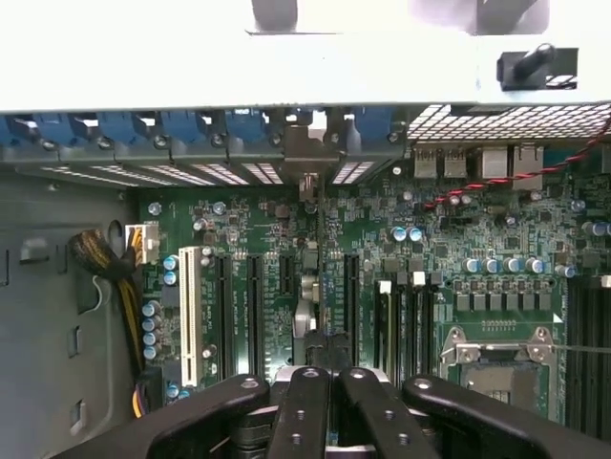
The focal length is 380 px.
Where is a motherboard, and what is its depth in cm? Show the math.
Pixel: (452, 289)
Edge pixels: (144, 269), (569, 291)
Size in pixels = √((569 - 144)² + (291 - 269)²) = 426 px
Actual size ≈ 27.5 cm
Distance from the camera = focal length · actual size / size in pixels = 380 · 27.5 / 426 = 24.5 cm
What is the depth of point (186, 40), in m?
0.089
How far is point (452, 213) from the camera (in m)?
0.239
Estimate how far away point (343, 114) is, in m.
0.130
